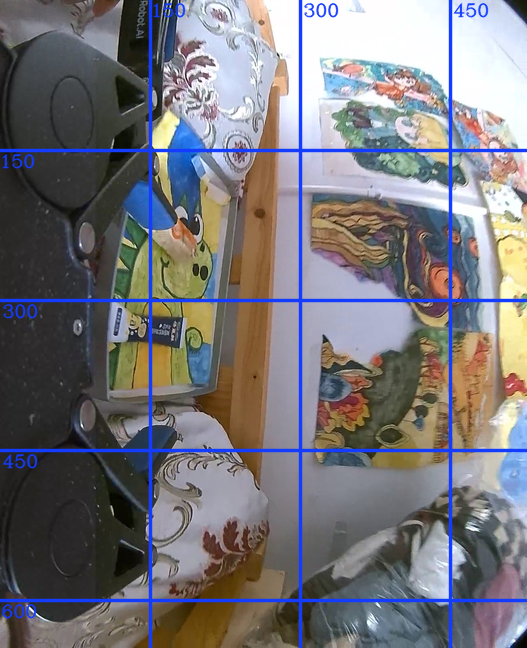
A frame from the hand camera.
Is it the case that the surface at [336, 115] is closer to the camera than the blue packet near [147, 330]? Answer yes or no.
No

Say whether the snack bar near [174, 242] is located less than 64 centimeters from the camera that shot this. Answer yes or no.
Yes

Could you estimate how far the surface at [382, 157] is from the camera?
Around 55.2 centimeters

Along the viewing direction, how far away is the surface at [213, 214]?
Around 49.9 centimeters

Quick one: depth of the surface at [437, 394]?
Around 47.6 centimeters

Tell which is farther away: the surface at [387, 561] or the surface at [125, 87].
The surface at [387, 561]

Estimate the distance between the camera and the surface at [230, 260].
Around 51.0 centimeters

